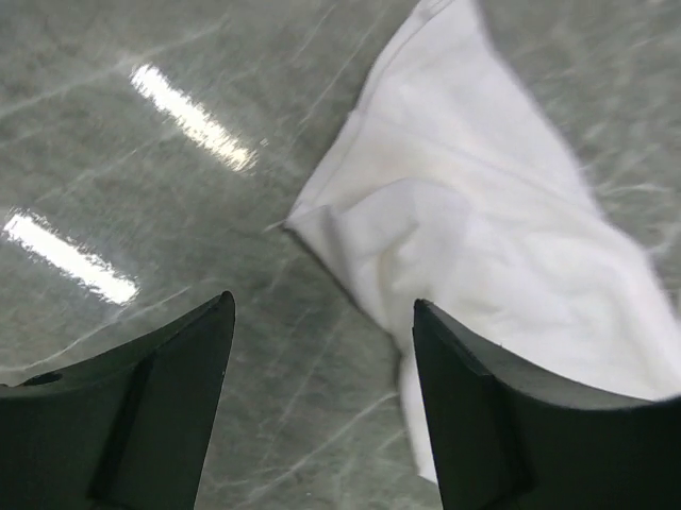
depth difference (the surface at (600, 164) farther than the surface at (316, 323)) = 54 mm.
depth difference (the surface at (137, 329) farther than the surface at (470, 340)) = 108 mm.
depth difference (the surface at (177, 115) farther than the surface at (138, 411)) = 120 mm.
